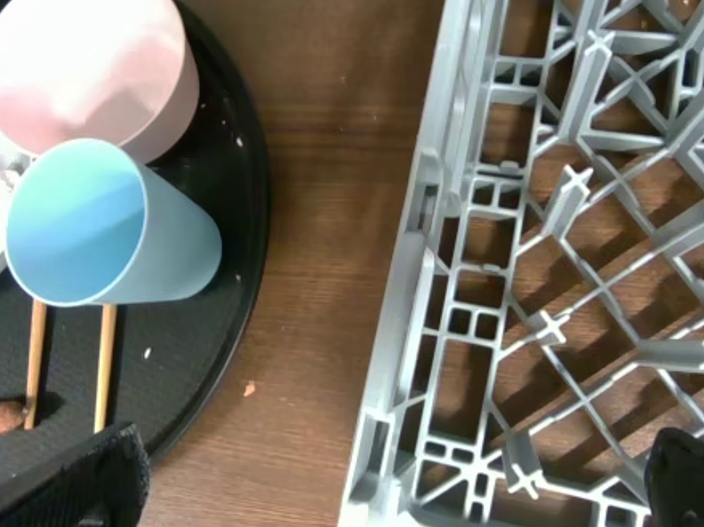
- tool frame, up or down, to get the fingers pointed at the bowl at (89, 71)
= up
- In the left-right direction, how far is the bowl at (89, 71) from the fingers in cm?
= left: 19.5
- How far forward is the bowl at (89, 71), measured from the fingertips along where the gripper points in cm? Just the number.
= 28.1
